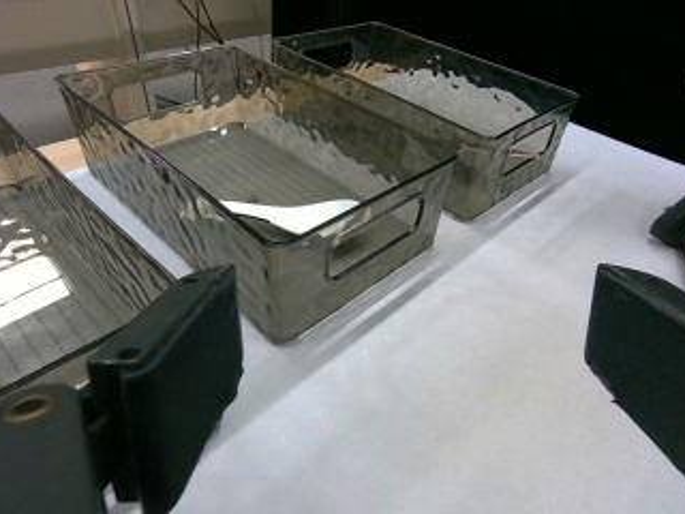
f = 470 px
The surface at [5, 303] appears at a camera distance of 28.4cm.
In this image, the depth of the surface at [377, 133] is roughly 34.8cm.
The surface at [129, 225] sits 35.1cm from the camera.
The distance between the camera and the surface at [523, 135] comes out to 35.7cm.
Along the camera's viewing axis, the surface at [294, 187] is 39.8cm out.
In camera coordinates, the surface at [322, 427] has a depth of 23.5cm.
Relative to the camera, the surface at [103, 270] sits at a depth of 28.4cm.
